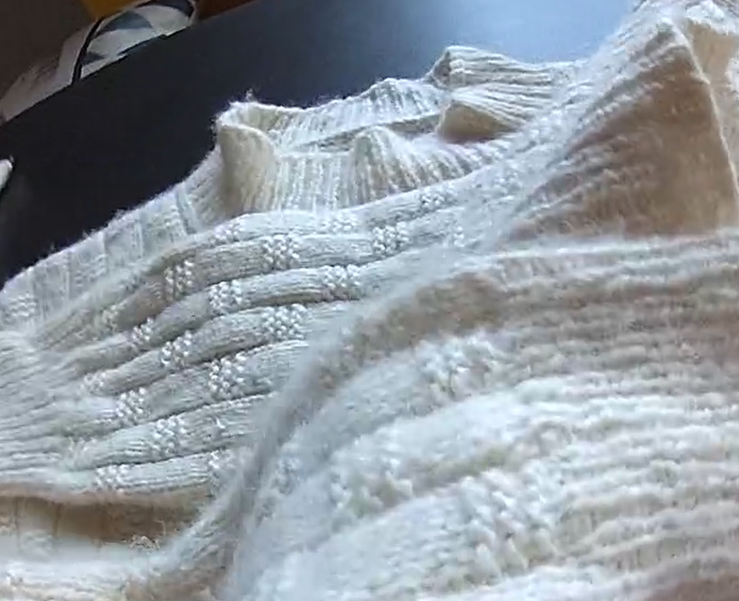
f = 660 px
Query: If I'm looking through this camera, how far away is the cream sweater seen at (x=479, y=386)?
Result: The camera is 117 mm from the cream sweater seen at (x=479, y=386).
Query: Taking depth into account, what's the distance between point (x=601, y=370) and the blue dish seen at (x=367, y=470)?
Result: This image doesn't seem to have a blue dish in it.
Query: distance camera point (x=490, y=473)
Result: About 102 mm from the camera.
